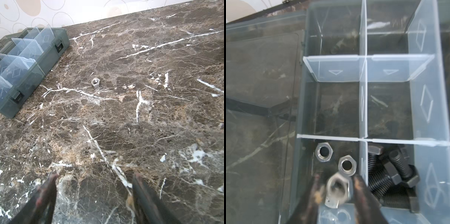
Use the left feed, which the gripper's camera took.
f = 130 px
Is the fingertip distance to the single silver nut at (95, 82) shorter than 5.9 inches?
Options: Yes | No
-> No
